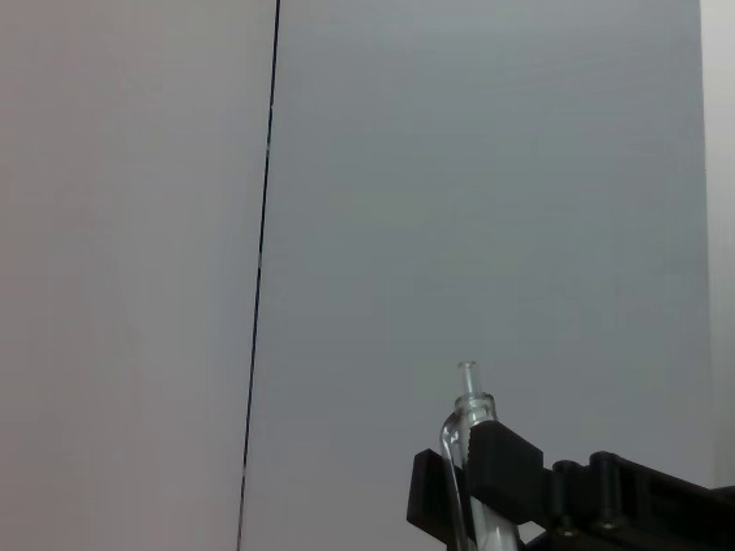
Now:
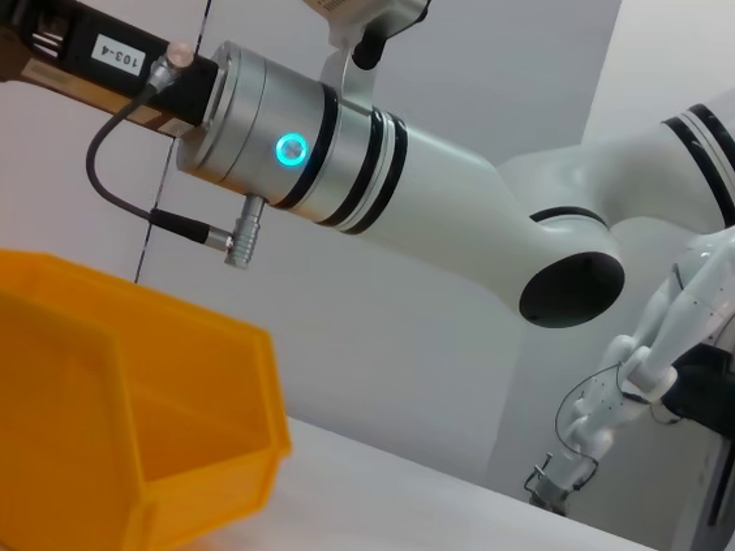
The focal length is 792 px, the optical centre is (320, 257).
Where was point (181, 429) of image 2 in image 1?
out of view
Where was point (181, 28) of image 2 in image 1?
[232, 359]
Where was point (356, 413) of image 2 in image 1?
out of view
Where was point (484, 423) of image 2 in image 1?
out of view
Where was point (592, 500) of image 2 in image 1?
out of view
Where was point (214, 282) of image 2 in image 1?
out of view
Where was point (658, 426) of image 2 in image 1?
out of view
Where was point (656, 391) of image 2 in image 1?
out of view
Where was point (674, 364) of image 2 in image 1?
out of view
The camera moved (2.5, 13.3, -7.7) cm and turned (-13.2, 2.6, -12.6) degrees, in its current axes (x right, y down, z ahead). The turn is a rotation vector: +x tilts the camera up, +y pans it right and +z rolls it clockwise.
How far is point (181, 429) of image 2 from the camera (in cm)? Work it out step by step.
Same point in image 1: out of view, so can't triangulate
Depth ≈ 47.3 cm
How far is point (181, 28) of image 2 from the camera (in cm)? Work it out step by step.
Same point in image 1: (232, 359)
Lens distortion: small
Corrected for the turn = (232, 359) rotated by (13.2, -2.6, 12.6) degrees = (195, 151)
Parallax in y = 151 - 28 = 123 px
Pixels from centre = 151 - 257 = -106 px
Depth = (focal length * move down - pixels from centre * move ahead) / parallax = (792 * 13.3 - (-106) * (-7.7)) / 123 = (10533.6 - 816.2) / 123 = 9717.4 / 123 = 79.0 cm
